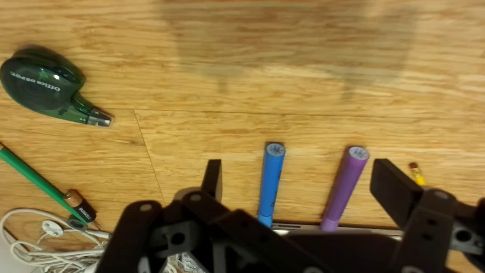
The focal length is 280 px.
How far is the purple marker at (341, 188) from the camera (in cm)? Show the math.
Real span ≈ 1.6 cm
Edges: (335, 185), (351, 193)
Span in the image = √((351 − 335)² + (193 − 185)²) = 18 px
Depth = focal length × real span ÷ span in the image = 280 × 1.6 ÷ 18 = 24.9 cm
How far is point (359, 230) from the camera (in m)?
0.316
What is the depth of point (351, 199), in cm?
29.0
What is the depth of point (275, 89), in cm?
21.7
